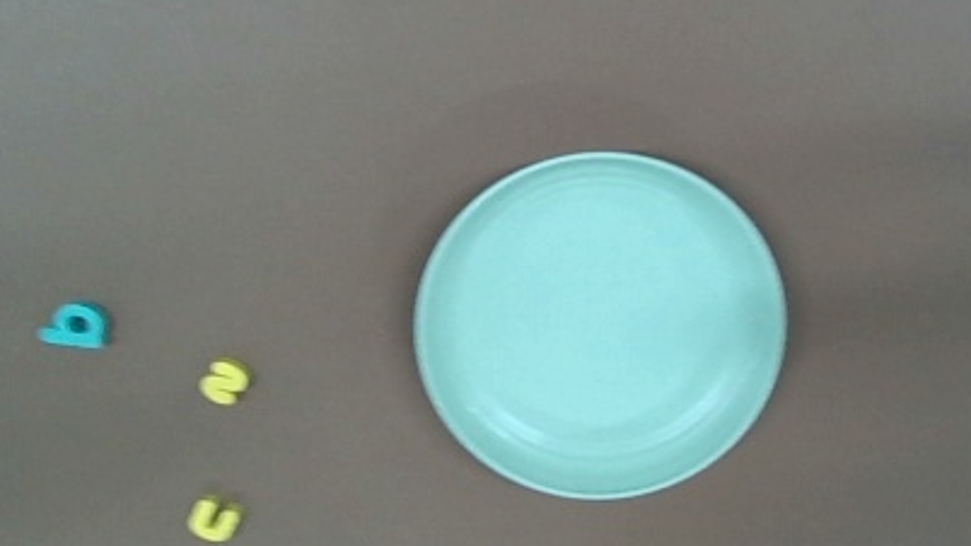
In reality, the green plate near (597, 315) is 19.9 centimeters wide.
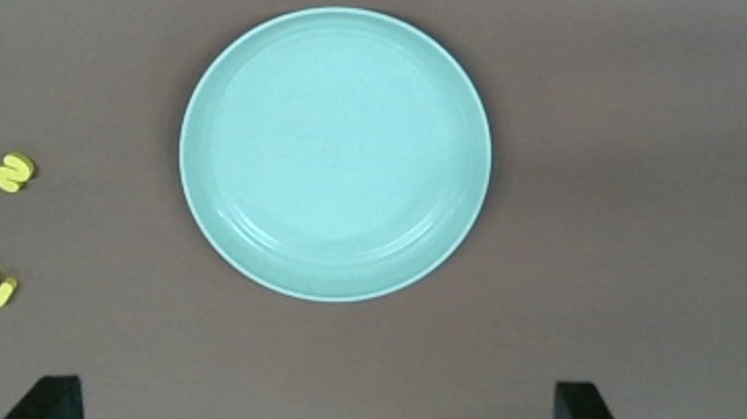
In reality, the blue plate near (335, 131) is 19.8 centimeters wide.
